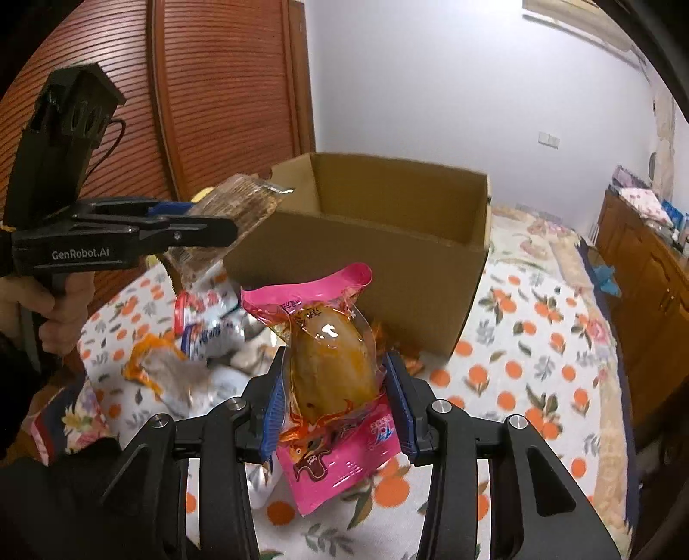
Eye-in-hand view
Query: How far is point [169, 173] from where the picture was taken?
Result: Its depth is about 72.7 centimeters.
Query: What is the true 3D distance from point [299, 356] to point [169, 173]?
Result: 94.4 centimeters or so.
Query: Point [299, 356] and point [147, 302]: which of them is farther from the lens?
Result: Point [147, 302] sits farther back.
